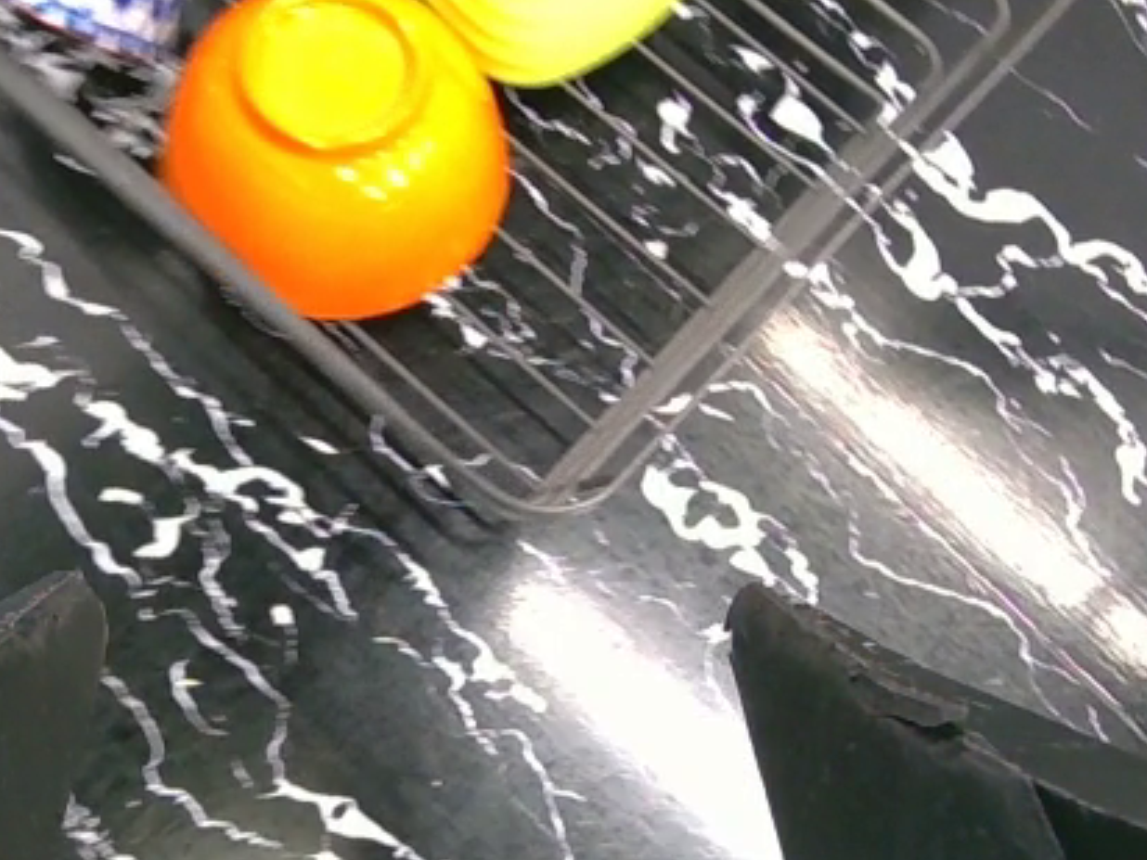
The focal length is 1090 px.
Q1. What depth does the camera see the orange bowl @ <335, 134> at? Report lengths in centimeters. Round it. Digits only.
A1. 32

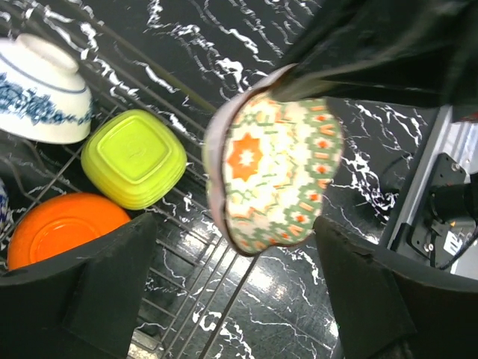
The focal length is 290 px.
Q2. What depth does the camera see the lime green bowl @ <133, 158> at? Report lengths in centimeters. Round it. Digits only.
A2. 29

